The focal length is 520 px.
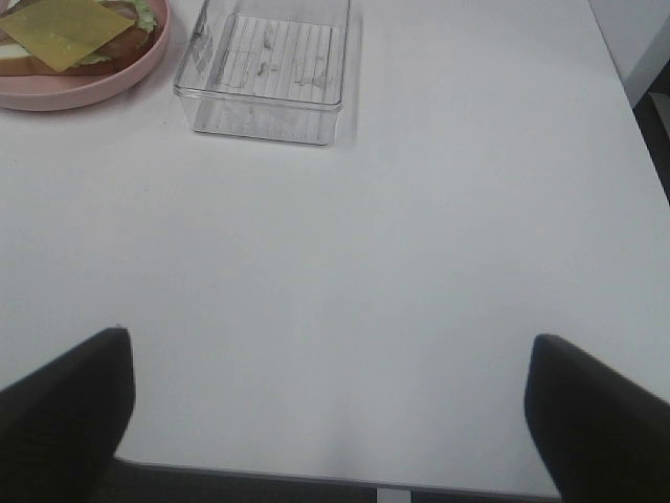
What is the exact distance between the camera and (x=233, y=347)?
338mm

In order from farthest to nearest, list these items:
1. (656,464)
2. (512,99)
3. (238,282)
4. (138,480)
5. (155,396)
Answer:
(512,99)
(238,282)
(155,396)
(138,480)
(656,464)

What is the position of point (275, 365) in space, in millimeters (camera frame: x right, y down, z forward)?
(-38, 84, 333)

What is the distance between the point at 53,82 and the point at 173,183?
0.508ft

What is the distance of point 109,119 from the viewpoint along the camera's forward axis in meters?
0.442

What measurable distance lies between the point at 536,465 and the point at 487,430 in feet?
0.106

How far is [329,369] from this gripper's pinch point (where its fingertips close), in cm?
22.0

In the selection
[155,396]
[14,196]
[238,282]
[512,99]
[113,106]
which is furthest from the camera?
[512,99]

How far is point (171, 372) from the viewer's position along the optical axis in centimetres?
32.6

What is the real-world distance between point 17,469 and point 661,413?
100 mm

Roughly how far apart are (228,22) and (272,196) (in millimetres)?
226

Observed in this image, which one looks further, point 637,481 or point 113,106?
point 113,106

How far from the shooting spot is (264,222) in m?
0.394

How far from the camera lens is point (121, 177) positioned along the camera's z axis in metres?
0.409

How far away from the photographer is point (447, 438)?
0.315 metres

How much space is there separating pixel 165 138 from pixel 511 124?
0.994ft

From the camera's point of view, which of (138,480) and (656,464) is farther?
(138,480)

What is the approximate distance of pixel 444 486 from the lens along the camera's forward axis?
0.300 m

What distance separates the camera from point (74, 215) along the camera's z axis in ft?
1.266

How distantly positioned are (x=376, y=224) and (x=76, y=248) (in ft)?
0.708

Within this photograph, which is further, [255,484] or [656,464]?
[255,484]

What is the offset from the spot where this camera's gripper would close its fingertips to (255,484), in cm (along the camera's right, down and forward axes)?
(-4.5, 11.0, 17.6)

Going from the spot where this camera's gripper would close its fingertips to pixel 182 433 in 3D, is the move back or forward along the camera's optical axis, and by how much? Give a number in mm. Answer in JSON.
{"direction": "forward", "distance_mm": 186}

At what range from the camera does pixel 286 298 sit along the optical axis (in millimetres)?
360

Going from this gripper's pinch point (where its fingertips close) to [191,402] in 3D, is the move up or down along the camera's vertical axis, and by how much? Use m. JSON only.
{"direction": "down", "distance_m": 0.071}

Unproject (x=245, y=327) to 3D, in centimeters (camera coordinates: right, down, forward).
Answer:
(-5.9, 6.2, 34.6)

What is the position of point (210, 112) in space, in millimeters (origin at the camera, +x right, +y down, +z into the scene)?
(-100, -97, 422)
